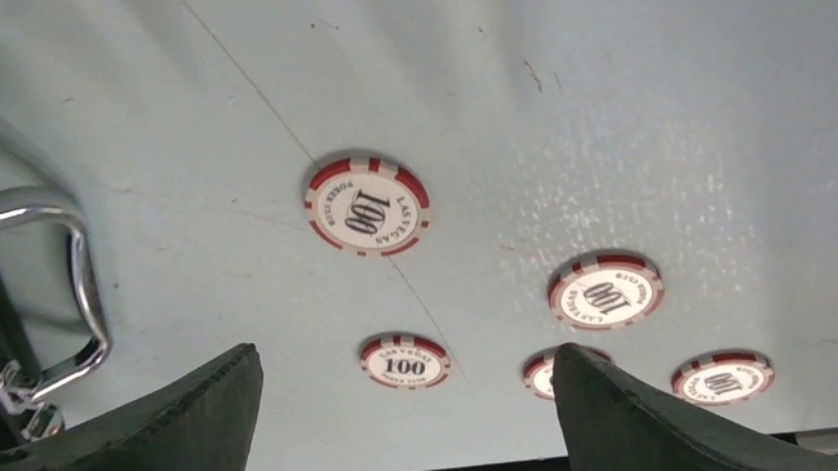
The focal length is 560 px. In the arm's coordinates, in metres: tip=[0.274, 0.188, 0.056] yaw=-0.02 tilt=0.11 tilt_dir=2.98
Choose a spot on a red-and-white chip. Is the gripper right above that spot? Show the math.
Red-and-white chip: pixel (367, 199)
Where the gripper would land: (420, 230)
Offset right in the picture ≈ -0.017 m
Offset up in the picture ≈ 0.012 m
Picture right, in the arm's axes = (cos(yaw), sin(yaw)) = (cos(-0.02), sin(-0.02)) = (1.000, -0.020)
Picture up, in the arm's axes = (-sin(yaw), cos(yaw)) = (0.020, 1.000)
Move = offset right × picture right + offset up × picture up = -0.017 × (1.000, -0.020) + 0.012 × (0.020, 1.000) = (-0.017, 0.012) m
Goal = tip + move = (0.274, 0.188) + (-0.017, 0.012) = (0.257, 0.200) m
Distance to move = √((-0.017)² + 0.012²) = 0.021 m
Lined up (within 0.02 m)? 0.021 ≥ 0.02, so no
